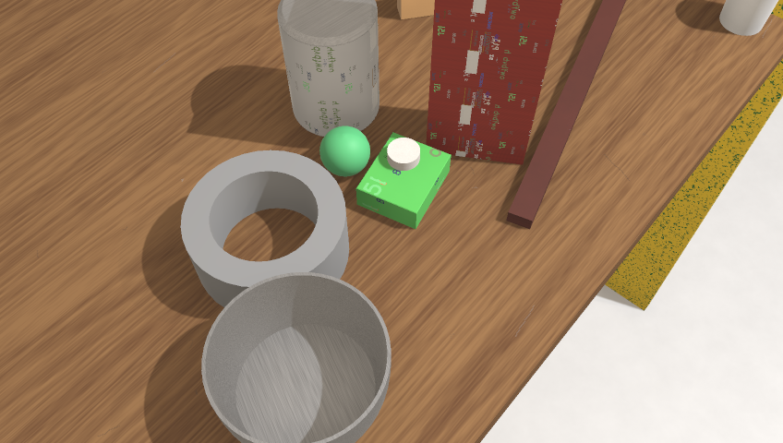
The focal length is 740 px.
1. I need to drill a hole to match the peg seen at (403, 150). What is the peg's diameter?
2.6 cm.
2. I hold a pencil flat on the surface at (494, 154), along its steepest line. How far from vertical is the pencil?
0°.
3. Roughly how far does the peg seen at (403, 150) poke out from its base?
0.9 cm.
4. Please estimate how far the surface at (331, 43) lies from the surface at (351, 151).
8.4 cm.
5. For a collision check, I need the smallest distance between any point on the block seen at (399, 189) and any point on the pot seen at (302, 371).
9.4 cm.
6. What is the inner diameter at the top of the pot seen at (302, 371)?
10.9 cm.
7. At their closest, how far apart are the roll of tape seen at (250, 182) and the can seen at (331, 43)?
5.4 cm.
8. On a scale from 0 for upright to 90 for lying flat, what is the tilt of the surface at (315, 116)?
0°.
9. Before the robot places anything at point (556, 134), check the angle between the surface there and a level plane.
0°.
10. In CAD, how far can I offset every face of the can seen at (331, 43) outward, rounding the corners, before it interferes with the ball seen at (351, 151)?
0.8 cm.
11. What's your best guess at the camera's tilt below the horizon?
57°.
